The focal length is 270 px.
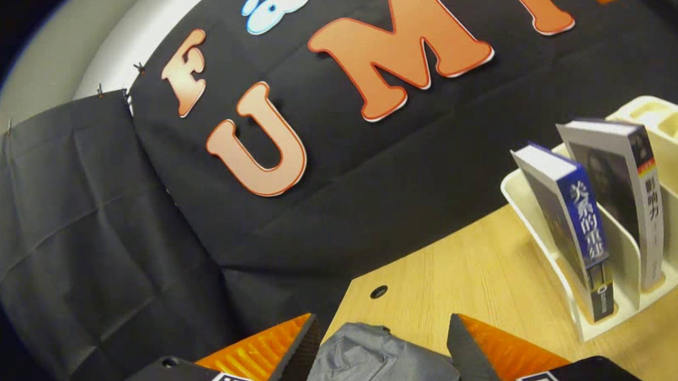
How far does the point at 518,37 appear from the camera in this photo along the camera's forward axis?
432 millimetres

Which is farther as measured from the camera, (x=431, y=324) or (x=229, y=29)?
(x=229, y=29)

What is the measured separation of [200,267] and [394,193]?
0.795 meters

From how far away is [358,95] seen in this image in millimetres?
645

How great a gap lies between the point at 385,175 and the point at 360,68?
32.6 cm

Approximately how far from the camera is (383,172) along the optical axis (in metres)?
0.711

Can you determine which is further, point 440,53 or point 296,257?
point 296,257

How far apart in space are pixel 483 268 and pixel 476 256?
0.218ft

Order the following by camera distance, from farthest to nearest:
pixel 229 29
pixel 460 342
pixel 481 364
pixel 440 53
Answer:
pixel 229 29
pixel 440 53
pixel 460 342
pixel 481 364

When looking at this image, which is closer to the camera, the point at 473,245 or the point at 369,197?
the point at 473,245

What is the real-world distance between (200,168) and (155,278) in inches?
18.75

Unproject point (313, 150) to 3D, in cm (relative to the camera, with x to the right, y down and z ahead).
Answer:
(-7.1, -12.3, 73.1)

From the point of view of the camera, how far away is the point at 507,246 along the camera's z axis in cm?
49.0

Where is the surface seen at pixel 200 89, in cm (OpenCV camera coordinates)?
(-47.2, -38.2, 75.6)

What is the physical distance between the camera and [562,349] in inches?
7.64

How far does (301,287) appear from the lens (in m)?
0.927

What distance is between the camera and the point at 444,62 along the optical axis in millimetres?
547

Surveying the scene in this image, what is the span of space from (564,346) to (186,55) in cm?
124.7

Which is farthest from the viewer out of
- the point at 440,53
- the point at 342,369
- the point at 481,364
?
the point at 440,53

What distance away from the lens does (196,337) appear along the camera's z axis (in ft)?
2.337

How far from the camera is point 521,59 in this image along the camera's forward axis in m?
0.465

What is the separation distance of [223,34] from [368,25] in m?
0.468

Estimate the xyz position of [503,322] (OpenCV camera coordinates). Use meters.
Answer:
(0.253, 0.236, 0.318)
